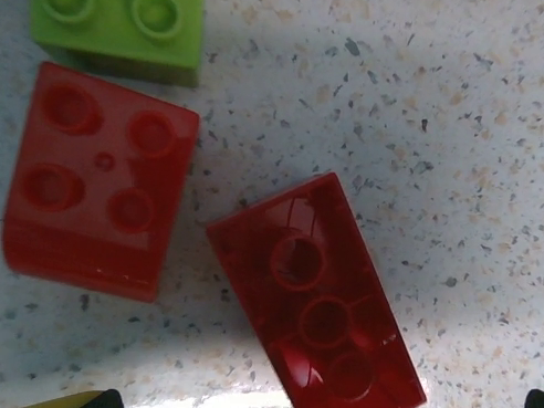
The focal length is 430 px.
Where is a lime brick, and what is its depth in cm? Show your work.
Location: (121, 25)
Edges: (33, 39), (202, 39)
Span in the image = 202 − 33 = 169 px
Physical span ≈ 3.2 cm
Distance from the camera = focal length × physical span ÷ span in the image = 430 × 3.2 ÷ 169 = 8.1 cm
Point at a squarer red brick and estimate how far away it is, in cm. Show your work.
Location: (98, 196)
Edges: (71, 284), (122, 88)
Span in the image = √((122 − 71)² + (284 − 88)²) = 203 px
Physical span ≈ 4.4 cm
Distance from the camera = focal length × physical span ÷ span in the image = 430 × 4.4 ÷ 203 = 9.3 cm
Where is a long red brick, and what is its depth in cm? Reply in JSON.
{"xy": [316, 325], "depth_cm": 10.4}
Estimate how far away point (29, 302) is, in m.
0.11
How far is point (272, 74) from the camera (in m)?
0.11
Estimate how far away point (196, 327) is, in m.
0.12
